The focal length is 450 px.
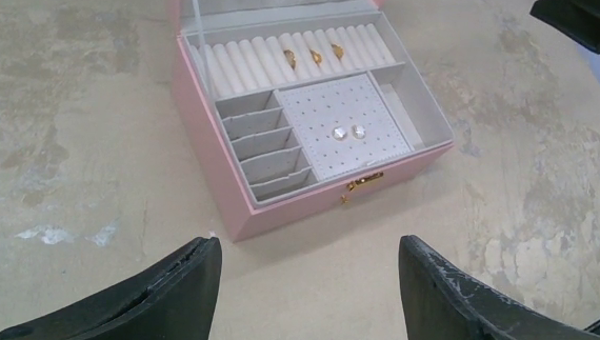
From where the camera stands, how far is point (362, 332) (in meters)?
0.42

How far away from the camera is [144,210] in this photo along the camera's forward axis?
1.322ft

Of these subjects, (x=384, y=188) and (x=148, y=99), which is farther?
(x=384, y=188)

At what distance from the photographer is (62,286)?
1.178 ft

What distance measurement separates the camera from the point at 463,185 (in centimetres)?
53.4

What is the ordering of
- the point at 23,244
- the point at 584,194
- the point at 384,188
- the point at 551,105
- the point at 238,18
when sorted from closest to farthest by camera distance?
the point at 23,244, the point at 238,18, the point at 384,188, the point at 584,194, the point at 551,105

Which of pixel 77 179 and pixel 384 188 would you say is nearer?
pixel 77 179

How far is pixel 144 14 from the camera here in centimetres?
48.9

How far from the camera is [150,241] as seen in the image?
0.39m

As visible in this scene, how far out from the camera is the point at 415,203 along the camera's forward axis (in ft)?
1.64

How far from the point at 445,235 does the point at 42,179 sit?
395 mm

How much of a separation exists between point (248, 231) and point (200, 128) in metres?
0.10

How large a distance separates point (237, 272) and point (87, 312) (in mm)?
326

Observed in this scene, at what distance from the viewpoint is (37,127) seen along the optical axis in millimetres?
404

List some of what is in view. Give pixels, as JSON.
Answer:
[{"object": "rings", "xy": [316, 54]}, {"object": "box", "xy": [297, 211]}]

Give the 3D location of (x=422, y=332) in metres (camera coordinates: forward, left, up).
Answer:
(0.110, -0.030, -0.040)

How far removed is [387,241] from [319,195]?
124mm

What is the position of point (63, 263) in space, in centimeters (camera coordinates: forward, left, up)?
(36.6, 18.4, -7.3)
